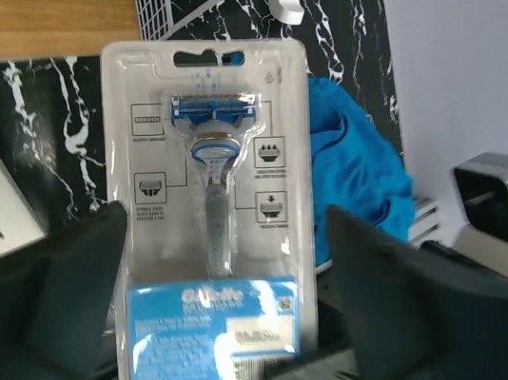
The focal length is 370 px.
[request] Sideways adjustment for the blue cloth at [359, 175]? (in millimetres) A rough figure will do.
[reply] 144 mm to the right
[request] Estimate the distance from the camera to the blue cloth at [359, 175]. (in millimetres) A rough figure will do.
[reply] 418 mm
